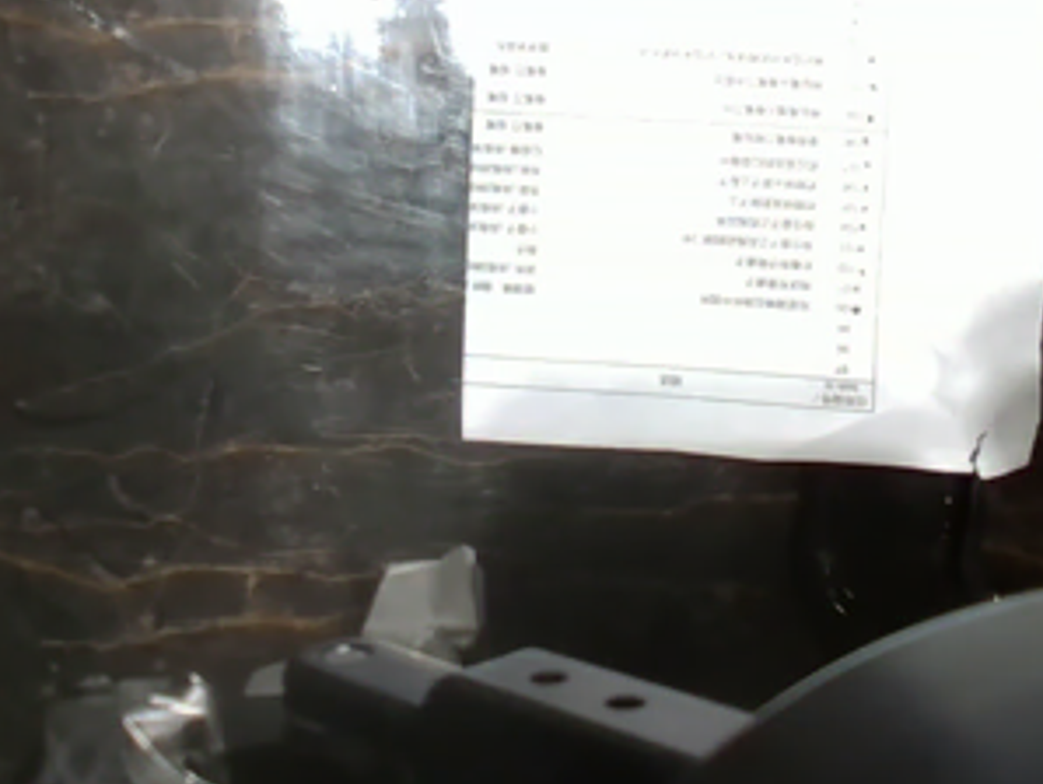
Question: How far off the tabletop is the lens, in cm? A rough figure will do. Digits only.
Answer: 42

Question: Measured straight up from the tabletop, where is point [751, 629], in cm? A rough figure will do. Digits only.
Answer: 0

